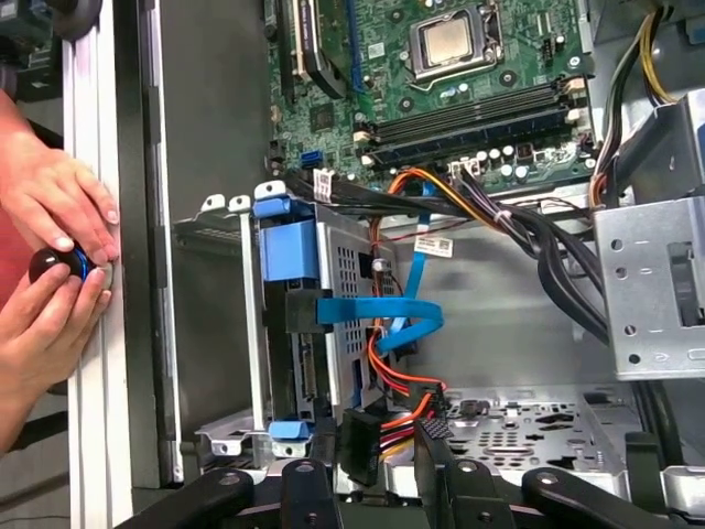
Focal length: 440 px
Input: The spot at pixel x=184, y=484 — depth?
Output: 0.210 m.
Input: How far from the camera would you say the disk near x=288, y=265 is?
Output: 0.211 m.
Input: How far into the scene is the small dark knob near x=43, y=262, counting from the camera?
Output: 0.432 m.
